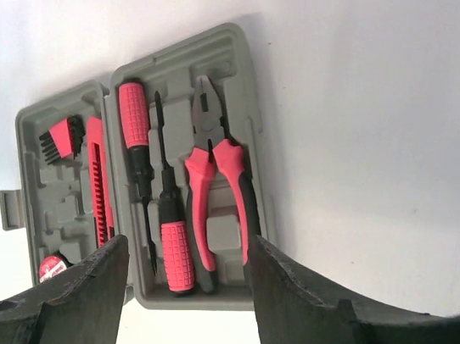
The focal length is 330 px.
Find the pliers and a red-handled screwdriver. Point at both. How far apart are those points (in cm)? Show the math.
Pliers: pixel (212, 144), depth: about 24.5 cm
Red-handled screwdriver: pixel (133, 108), depth: about 27.0 cm
Offset across the image: about 7.1 cm
Depth offset = 27.0 - 24.5 = 2.5 cm
Straight-line distance = sqrt(offset across the image^2 + depth offset^2) = sqrt(7.1^2 + 2.5^2) = 7.5 cm
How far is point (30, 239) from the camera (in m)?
0.338
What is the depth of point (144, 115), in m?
0.273
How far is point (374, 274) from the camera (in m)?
0.212
